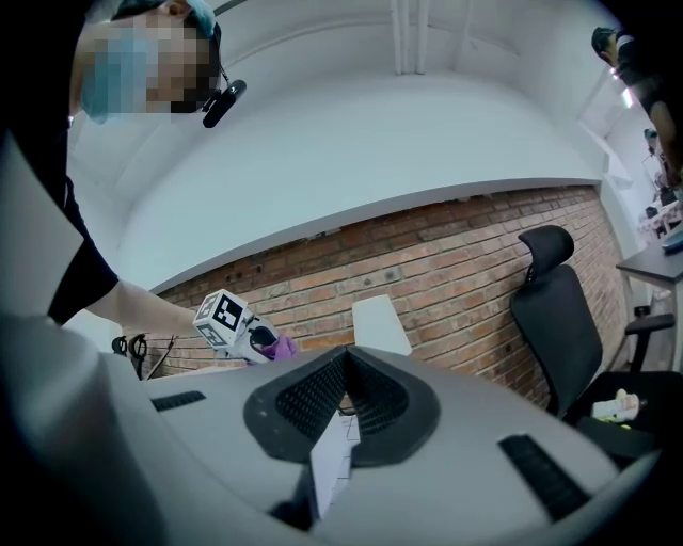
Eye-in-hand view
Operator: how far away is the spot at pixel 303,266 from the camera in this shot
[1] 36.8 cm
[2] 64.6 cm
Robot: [2] 64.6 cm
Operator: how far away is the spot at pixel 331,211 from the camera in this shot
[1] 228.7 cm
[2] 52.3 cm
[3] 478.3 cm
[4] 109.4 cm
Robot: [2] 52.3 cm
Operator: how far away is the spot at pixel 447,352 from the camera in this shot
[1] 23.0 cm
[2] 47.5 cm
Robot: [2] 47.5 cm
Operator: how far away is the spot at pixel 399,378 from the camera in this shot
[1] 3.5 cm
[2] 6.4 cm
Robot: [2] 6.4 cm
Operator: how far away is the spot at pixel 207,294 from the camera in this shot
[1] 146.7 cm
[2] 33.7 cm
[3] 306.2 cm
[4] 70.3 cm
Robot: [4] 70.3 cm
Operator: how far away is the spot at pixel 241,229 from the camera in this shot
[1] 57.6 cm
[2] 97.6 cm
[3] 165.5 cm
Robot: [1] 57.6 cm
